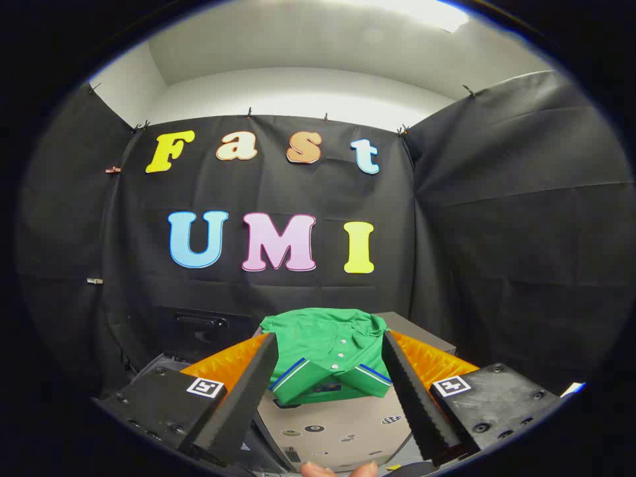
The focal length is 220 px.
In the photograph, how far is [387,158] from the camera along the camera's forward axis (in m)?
1.21

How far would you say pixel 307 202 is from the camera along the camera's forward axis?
108.0cm

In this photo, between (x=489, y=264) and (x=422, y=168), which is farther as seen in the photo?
(x=422, y=168)

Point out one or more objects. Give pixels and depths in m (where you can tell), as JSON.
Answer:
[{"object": "washing machine", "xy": [337, 430]}, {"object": "folded green polo shirt", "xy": [327, 354], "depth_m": 0.287}]

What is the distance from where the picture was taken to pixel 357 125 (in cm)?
123.9

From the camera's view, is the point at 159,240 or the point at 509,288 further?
the point at 159,240

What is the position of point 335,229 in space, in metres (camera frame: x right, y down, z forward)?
(0.087, -0.052, 1.080)

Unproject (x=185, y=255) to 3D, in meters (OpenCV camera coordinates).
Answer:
(-0.646, 0.085, 0.910)

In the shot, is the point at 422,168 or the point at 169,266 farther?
the point at 422,168

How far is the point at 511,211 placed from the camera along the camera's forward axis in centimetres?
52.6

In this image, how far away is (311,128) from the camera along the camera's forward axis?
46.04 inches

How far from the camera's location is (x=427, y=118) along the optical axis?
3.176ft

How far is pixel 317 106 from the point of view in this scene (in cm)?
122.2

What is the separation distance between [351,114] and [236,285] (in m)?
1.41

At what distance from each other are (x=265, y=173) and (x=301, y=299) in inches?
29.36

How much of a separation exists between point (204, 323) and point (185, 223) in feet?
2.09

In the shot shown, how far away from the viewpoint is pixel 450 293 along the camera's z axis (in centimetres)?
83.7

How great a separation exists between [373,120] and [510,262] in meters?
1.33
